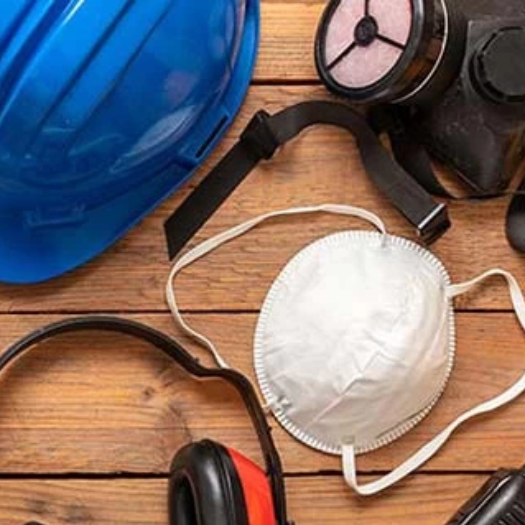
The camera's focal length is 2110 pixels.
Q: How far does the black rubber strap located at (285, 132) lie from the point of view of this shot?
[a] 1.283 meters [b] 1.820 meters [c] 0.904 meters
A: [a]
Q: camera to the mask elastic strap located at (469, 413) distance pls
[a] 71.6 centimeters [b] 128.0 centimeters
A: [b]
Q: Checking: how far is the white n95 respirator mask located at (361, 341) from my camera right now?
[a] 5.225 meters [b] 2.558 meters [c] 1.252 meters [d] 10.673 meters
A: [c]
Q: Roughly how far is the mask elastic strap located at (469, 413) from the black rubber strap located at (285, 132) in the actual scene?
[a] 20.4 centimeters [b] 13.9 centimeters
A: [a]
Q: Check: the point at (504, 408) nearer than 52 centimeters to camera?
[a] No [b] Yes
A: [a]
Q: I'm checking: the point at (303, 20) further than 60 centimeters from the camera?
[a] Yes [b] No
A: [a]
